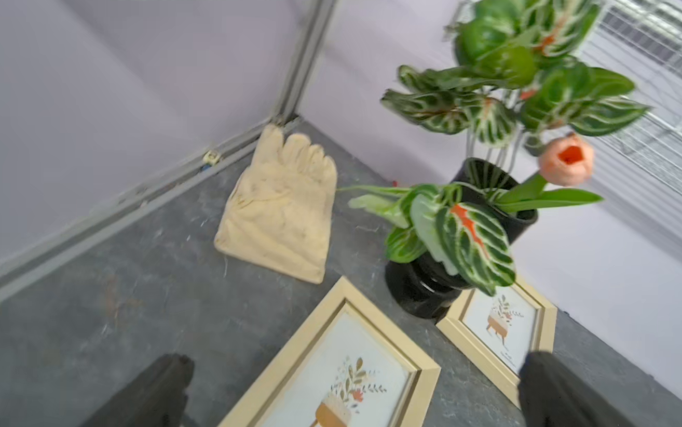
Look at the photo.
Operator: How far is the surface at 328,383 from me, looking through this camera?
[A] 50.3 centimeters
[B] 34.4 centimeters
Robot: B
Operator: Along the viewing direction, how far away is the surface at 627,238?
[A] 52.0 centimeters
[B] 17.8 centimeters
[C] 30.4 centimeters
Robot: A
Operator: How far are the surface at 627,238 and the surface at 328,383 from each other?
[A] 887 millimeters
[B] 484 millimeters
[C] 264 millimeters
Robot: B
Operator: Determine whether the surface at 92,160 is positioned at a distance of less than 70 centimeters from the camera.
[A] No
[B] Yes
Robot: B
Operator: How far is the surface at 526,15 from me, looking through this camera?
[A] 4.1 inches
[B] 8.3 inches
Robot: B
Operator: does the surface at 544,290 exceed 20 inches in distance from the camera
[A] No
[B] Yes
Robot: B
